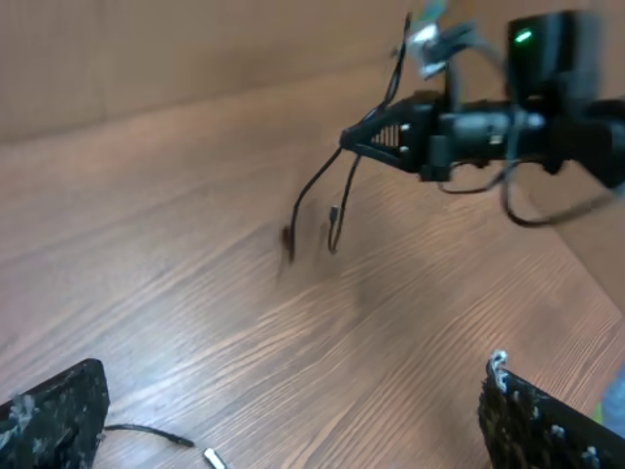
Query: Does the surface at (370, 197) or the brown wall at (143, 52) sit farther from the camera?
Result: the surface at (370, 197)
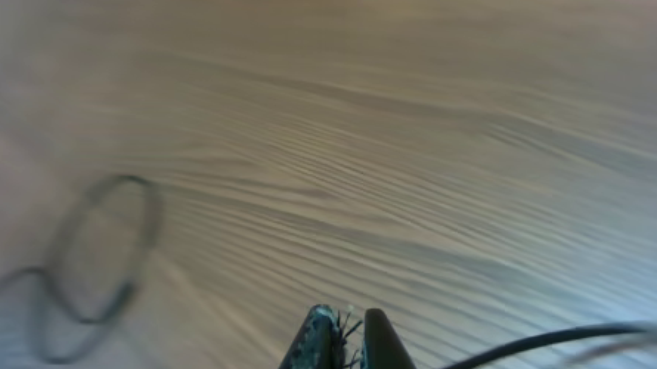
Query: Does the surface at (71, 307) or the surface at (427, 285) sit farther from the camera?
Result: the surface at (71, 307)
